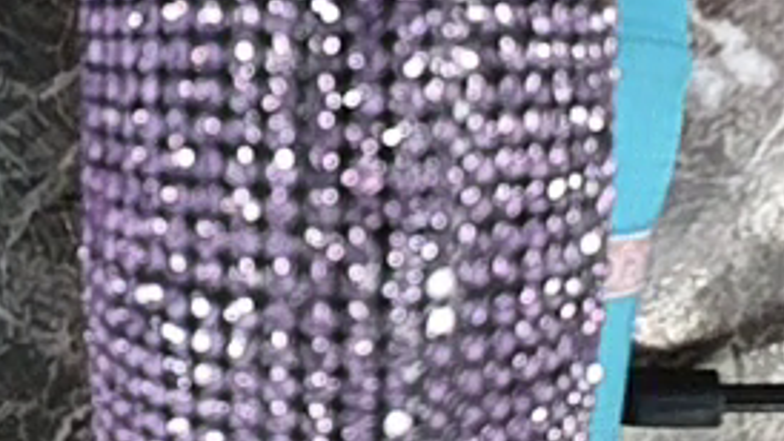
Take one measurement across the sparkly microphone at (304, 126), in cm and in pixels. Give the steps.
Real size ≈ 3.5 cm
Edge pixels: (84, 126), (608, 126)
Size in the image = 608 − 84 = 524 px
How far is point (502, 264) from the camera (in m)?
0.059
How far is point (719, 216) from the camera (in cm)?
17.1
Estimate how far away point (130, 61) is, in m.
0.062
